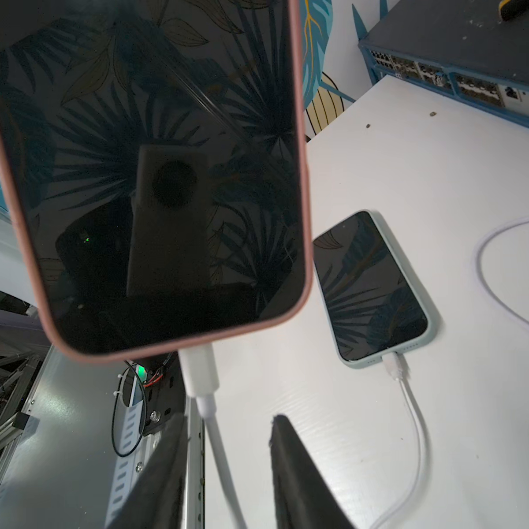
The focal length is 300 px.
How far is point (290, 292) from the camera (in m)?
0.09
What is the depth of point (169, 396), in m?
0.37
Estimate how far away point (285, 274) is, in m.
0.08
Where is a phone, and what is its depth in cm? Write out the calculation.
Position in the image: (142, 100)
Opposite edges: (1, 182), (305, 167)
Size in pixels = √((305 - 1)² + (182 - 167)²) = 304 px
Real size ≈ 7.2 cm
Distance = focal length × real size / size in pixels = 300 × 7.2 / 304 = 7.1 cm
